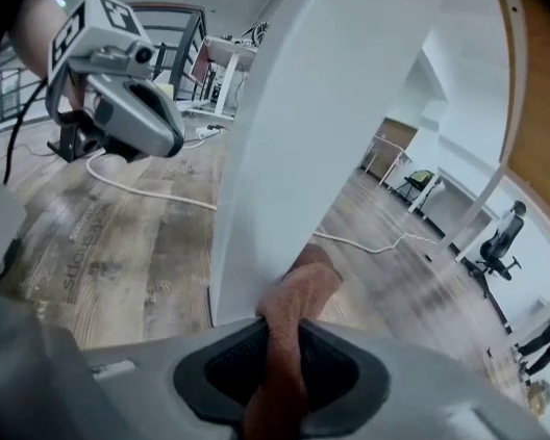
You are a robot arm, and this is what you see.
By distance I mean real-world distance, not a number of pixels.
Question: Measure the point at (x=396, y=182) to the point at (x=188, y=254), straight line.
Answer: 350.6 cm.

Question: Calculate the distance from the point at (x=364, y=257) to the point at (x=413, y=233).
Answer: 94.4 cm.

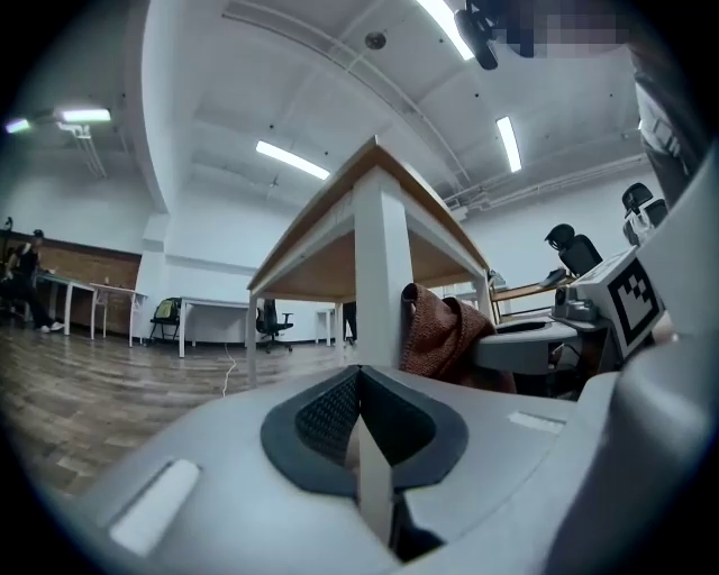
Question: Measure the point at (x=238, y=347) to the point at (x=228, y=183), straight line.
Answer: 311.9 cm.

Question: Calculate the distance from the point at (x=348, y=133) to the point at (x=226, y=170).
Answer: 228.9 cm.

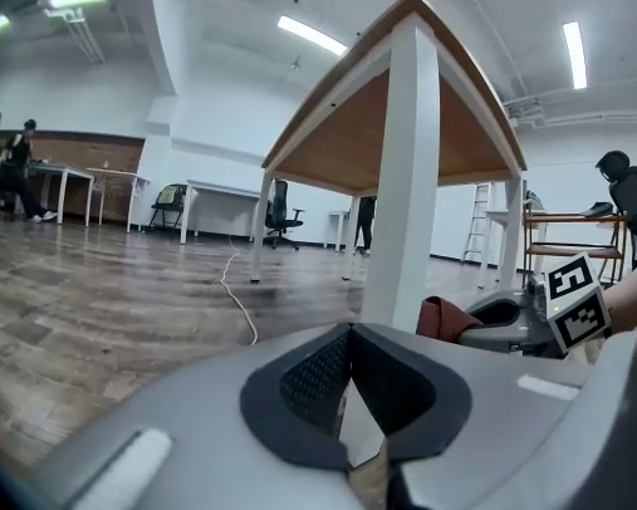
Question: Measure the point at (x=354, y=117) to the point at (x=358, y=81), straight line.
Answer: 21.1 cm.

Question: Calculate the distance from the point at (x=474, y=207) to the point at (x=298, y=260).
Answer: 373.8 cm.

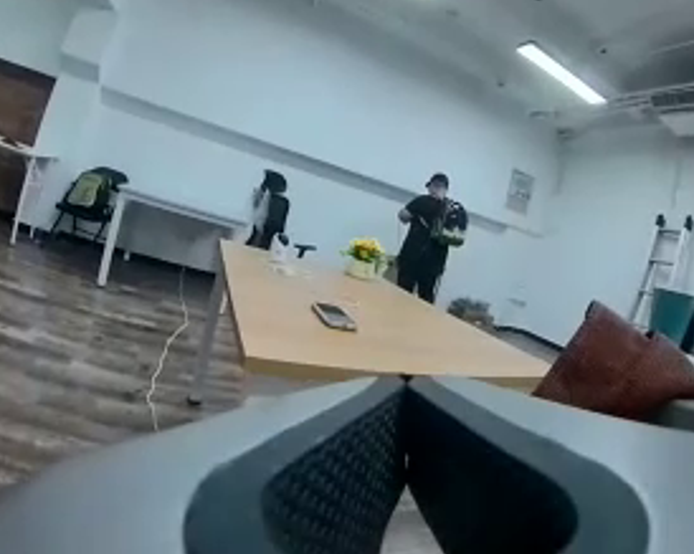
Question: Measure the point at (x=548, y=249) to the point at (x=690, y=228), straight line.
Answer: 193.7 cm.

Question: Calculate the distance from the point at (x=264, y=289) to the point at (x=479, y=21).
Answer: 361.9 cm.

